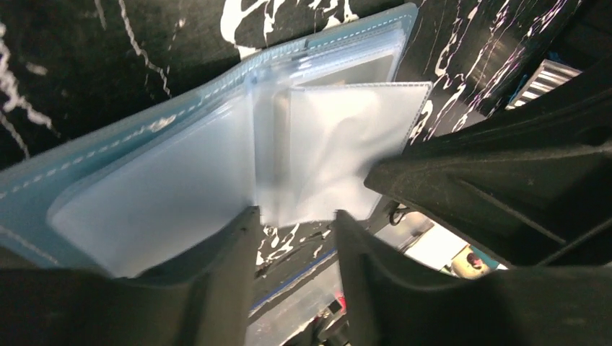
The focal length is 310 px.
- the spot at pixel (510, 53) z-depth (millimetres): 272
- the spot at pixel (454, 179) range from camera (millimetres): 131
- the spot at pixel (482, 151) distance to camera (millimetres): 120
